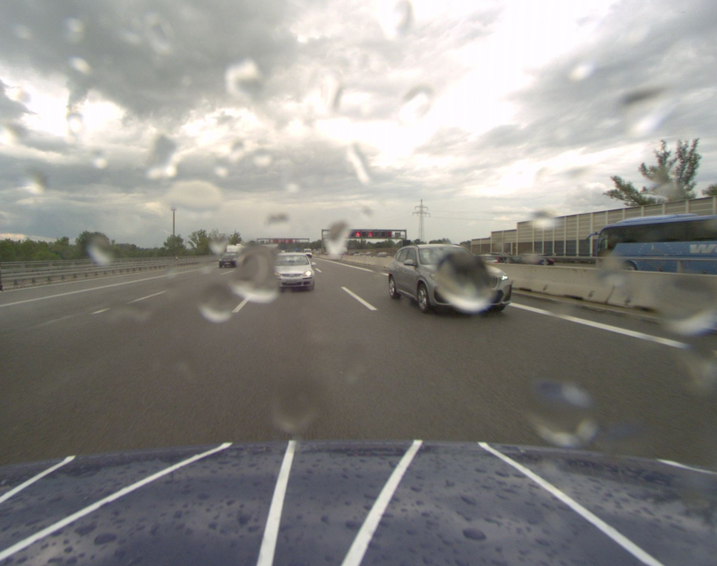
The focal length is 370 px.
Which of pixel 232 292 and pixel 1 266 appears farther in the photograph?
pixel 232 292

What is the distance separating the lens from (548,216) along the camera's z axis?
2135 inches

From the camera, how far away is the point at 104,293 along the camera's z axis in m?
14.2

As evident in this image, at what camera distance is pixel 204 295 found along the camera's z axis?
13.4 metres

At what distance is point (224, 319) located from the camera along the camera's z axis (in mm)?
8729

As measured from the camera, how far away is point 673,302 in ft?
27.9

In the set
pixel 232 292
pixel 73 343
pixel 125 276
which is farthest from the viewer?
pixel 125 276

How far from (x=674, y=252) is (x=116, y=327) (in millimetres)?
27531

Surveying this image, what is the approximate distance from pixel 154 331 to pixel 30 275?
16551 millimetres

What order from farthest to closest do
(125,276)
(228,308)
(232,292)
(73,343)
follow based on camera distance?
1. (125,276)
2. (232,292)
3. (228,308)
4. (73,343)

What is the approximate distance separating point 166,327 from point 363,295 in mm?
7180

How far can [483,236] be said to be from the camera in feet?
237

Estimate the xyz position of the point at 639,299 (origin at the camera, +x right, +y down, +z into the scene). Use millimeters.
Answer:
(5805, 285, 9219)

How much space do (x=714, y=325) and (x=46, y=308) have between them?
1603 cm

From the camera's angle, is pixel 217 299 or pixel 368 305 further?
pixel 217 299

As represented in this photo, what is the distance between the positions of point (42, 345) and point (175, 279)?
16827 mm

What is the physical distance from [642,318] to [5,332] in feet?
44.6

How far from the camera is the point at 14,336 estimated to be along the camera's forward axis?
21.9 feet

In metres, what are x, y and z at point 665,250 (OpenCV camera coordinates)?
(16.70, -1.97, 24.29)

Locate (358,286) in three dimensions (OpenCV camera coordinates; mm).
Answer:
(-221, 120, 16497)

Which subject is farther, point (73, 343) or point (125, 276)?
point (125, 276)

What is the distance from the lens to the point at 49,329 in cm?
739

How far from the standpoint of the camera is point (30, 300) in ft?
38.9
